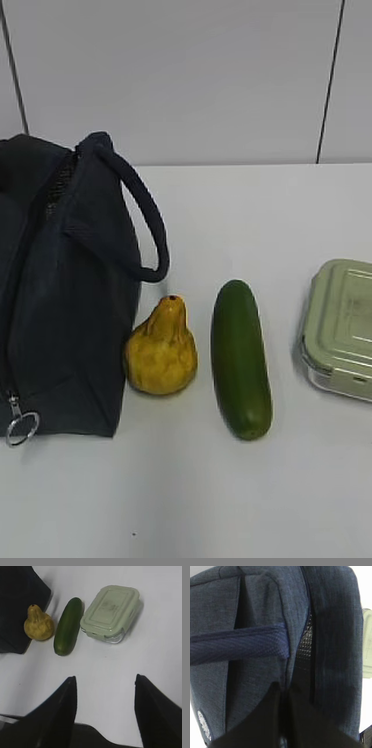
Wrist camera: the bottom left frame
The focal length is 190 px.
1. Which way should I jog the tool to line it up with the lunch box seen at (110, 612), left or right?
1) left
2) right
2) right
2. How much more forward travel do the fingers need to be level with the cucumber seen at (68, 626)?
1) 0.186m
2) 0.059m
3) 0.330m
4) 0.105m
3) 0.330m
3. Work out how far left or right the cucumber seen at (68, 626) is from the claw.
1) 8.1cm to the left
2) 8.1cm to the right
1) 8.1cm to the left
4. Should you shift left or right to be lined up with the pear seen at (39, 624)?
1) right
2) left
2) left
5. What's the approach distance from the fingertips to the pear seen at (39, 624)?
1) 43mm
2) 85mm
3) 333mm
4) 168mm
3) 333mm
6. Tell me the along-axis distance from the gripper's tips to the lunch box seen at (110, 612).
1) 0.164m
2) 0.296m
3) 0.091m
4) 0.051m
2) 0.296m
